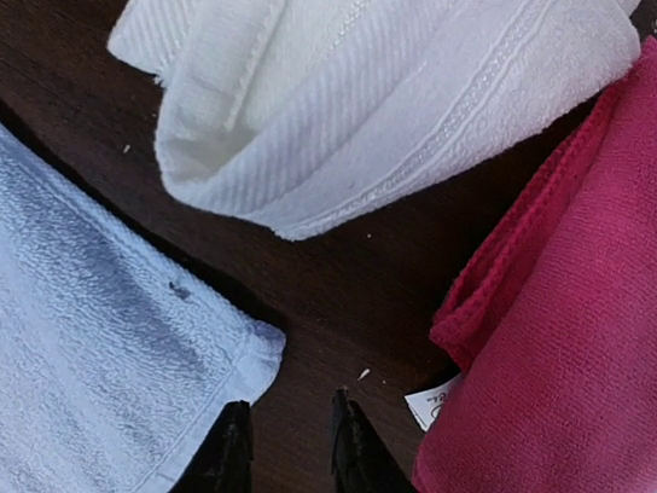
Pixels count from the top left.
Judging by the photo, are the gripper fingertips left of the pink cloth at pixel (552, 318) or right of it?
left
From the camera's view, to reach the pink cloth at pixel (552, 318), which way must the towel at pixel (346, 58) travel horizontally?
right
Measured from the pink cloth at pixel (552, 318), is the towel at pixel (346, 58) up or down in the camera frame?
up
